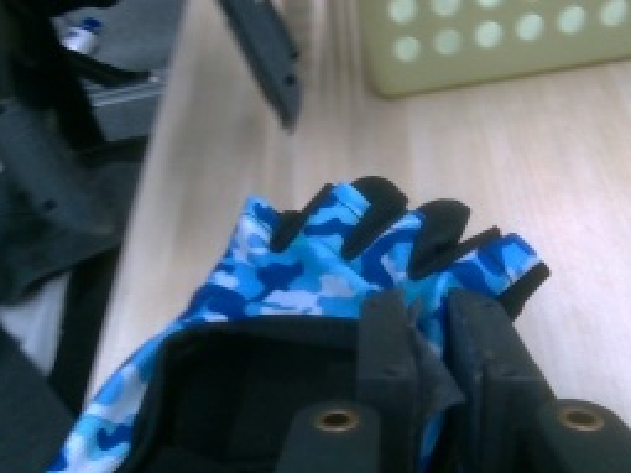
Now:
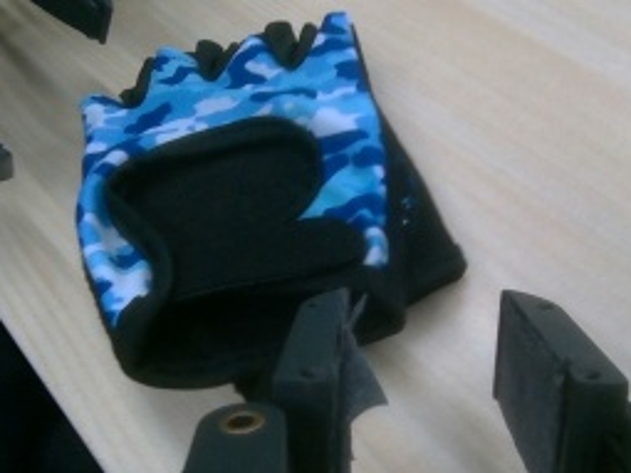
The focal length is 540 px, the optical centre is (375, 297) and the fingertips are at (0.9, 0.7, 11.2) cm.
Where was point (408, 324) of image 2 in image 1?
out of view
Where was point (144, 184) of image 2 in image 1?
[205, 356]
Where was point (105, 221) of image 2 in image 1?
[142, 378]
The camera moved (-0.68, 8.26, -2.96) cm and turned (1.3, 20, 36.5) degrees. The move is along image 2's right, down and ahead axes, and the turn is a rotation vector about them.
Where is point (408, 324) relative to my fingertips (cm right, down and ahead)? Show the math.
Match in image 1: out of view, so can't triangulate
Depth ≈ 14.8 cm
Right of the camera = (x - centre x) × depth / focal length = (408 - 375) × 14.8 / 540 = 0.9 cm
Down from the camera = (y - centre y) × depth / focal length = (324 - 297) × 14.8 / 540 = 0.7 cm
From the fingertips = (right, down, depth) - fingertips = (0.9, 0.7, 14.8) - (0.9, 0.7, 11.2) = (0.0, 0.0, 3.6) cm
Between the fingers? no
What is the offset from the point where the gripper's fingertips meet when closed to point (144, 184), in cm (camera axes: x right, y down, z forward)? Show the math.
Match in image 1: (205, 356)
Lens distortion: small
Corrected for the turn = (205, 356) rotated by (-1.3, -20, -36.5) degrees = (67, 550)
Parallax in y = 550 - 184 = 366 px
Pixels from centre = 550 - 297 = 253 px
Depth = (focal length × move down - pixels from centre × move ahead) / parallax = (540 × 8.26 - 253 × (-2.96)) / 366 = (4460.4 - (-748.88)) / 366 = 5209.28 / 366 = 14.2 cm
Right of the camera = (x - centre x) × depth / focal length = (144 - 375) × 14.2 / 540 = -6.1 cm
Down from the camera = (y - centre y) × depth / focal length = (184 - 297) × 14.2 / 540 = -3.0 cm
From the fingertips = (right, down, depth) - fingertips = (-6.1, -3.0, 14.2) - (0.9, 0.7, 11.2) = (-7.0, -3.7, 3.0) cm
Between the fingers? no
